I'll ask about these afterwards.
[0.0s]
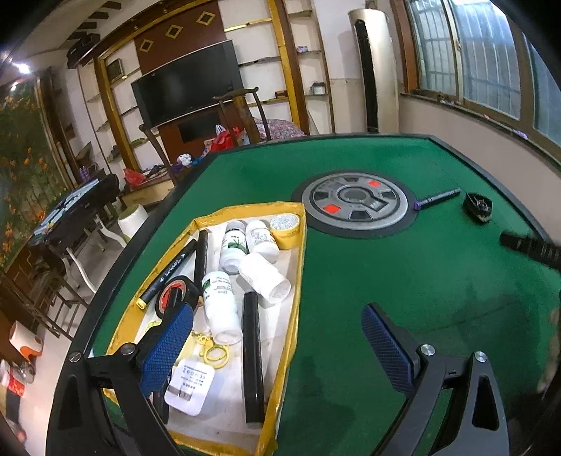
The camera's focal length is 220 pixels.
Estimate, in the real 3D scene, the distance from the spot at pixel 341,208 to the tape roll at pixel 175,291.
27.1 centimeters
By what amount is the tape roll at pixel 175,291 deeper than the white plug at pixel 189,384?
7.3 centimeters
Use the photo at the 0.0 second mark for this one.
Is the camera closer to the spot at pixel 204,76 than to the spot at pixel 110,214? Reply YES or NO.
YES
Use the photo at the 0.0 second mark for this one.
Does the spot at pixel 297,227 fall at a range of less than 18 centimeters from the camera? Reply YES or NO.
NO
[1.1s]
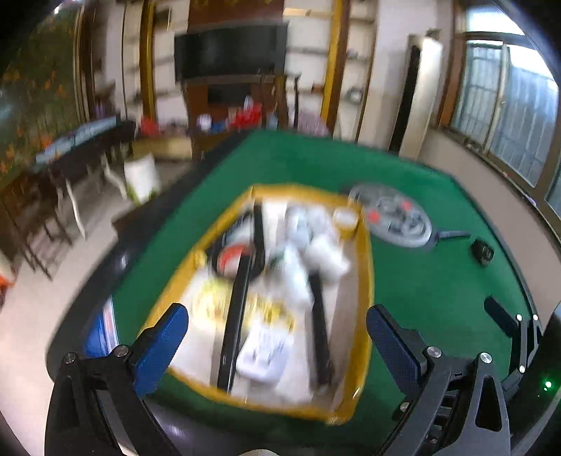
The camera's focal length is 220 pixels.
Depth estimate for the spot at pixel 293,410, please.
12.6 centimeters
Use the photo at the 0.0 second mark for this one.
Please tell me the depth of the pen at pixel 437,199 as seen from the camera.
29.6 centimeters
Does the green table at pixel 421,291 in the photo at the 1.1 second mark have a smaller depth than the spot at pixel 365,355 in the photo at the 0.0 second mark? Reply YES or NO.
NO
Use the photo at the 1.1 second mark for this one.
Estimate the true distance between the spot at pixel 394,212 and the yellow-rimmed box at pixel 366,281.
25.1 centimeters
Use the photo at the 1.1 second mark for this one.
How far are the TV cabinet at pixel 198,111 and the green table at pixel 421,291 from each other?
269.5 centimeters
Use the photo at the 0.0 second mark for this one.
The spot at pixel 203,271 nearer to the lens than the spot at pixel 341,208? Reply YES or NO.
YES
